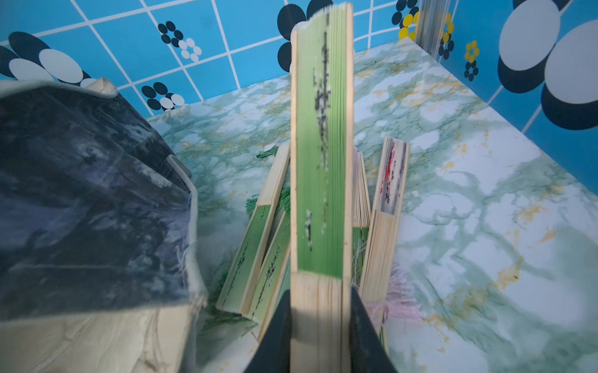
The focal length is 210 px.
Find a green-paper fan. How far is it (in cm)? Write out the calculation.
Pixel: (320, 145)
Edge pixels: (290, 187), (352, 188)
Apparent size = sqrt((352 - 290)^2 + (188 - 187)^2) = 62 px
Real size: about 2.6 cm
Depth = focal length * real size / apparent size = 210 * 2.6 / 62 = 8.8 cm
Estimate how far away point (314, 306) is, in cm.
8.3
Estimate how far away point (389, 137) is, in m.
0.281
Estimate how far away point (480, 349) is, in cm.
15.9
